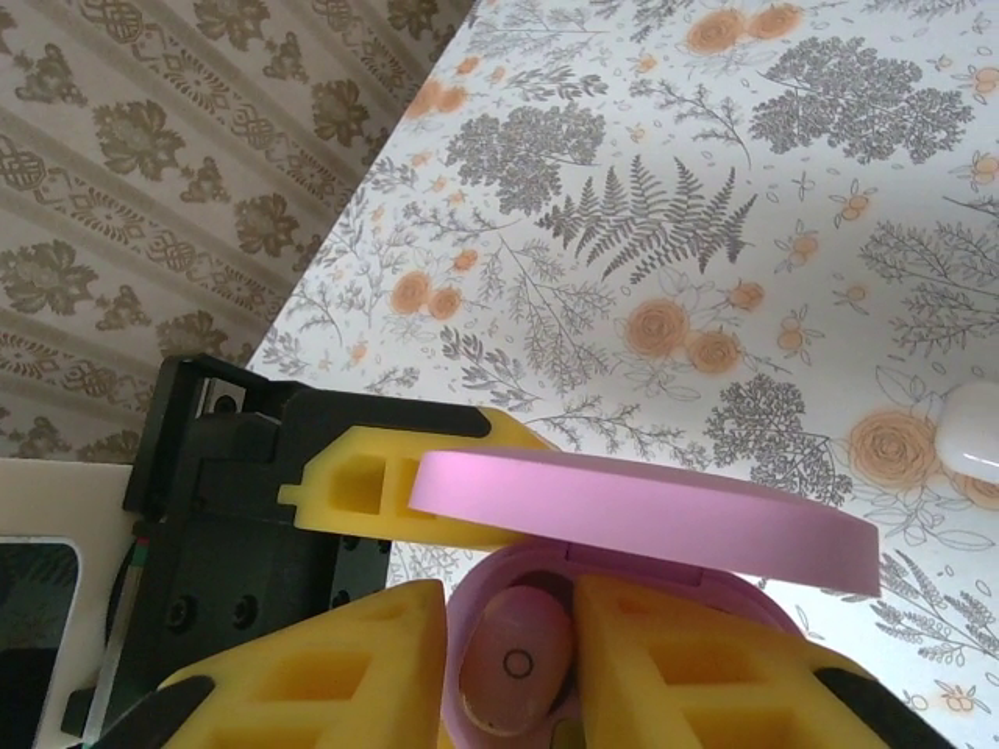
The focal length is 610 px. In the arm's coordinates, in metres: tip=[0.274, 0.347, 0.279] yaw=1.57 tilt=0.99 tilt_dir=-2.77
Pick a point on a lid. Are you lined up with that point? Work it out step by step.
Lid: at (640, 509)
Going straight down, the gripper lands at: (511, 606)
Error right in the image ≈ 0.029 m
Error up in the image ≈ 0.006 m
Image right, in the arm's axes = (cos(yaw), sin(yaw)) = (cos(1.57), sin(1.57)) = (0.001, 1.000)
Image up, in the arm's axes = (-sin(yaw), cos(yaw)) = (-1.000, 0.001)
Move = error right × image right + error up × image up = 0.029 × (0.001, 1.000) + 0.006 × (-1.000, 0.001) = (-0.006, 0.029) m
Goal = tip + move = (0.274, 0.347) + (-0.006, 0.029) = (0.268, 0.376) m
Distance to move = √((-0.006)² + 0.029²) = 0.030 m
Lined up (within 0.02 m)? 0.030 ≥ 0.02, so no
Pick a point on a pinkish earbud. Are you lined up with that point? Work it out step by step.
Pinkish earbud: at (525, 662)
Going straight down, the gripper lands at: (511, 606)
Error right in the image ≈ 0.006 m
Error up in the image ≈ -0.008 m
Image right, in the arm's axes = (cos(yaw), sin(yaw)) = (cos(1.57), sin(1.57)) = (0.001, 1.000)
Image up, in the arm's axes = (-sin(yaw), cos(yaw)) = (-1.000, 0.001)
Move = error right × image right + error up × image up = 0.006 × (0.001, 1.000) + (-0.008) × (-1.000, 0.001) = (0.008, 0.006) m
Goal = tip + move = (0.274, 0.347) + (0.008, 0.006) = (0.282, 0.353) m
Distance to move = √(0.008² + 0.006²) = 0.010 m
Lined up (within 0.02 m)? 0.010 < 0.02, so yes
